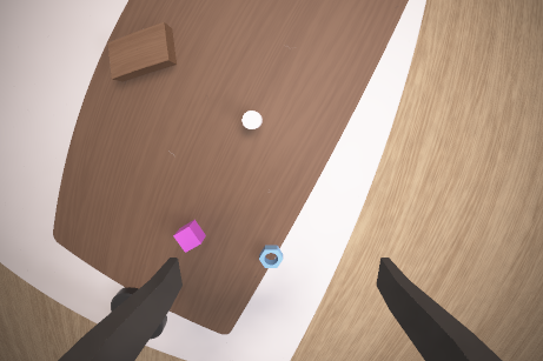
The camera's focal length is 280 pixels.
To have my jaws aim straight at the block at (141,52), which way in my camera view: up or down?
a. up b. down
a

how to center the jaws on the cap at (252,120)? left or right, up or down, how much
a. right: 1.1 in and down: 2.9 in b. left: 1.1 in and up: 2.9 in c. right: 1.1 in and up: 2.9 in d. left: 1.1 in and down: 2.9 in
b

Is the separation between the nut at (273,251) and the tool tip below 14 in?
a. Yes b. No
a

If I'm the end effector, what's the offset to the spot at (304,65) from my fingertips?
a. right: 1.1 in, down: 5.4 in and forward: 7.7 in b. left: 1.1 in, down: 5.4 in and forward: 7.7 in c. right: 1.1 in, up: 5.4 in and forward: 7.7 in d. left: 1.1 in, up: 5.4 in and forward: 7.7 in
c

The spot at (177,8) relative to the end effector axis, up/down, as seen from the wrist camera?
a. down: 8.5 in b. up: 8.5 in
b

